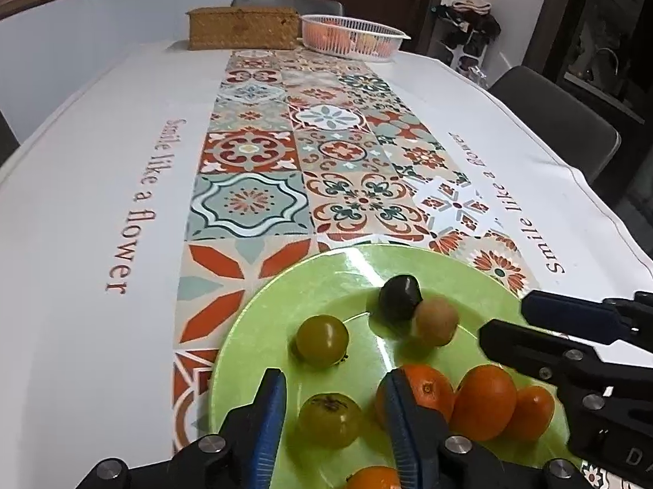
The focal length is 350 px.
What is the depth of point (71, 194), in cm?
26.0
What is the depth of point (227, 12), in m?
0.57
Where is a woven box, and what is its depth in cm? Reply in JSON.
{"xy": [216, 28], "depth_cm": 59.2}
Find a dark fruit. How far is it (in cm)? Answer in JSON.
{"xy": [401, 294], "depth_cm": 20.5}
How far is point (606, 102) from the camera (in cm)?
150.5
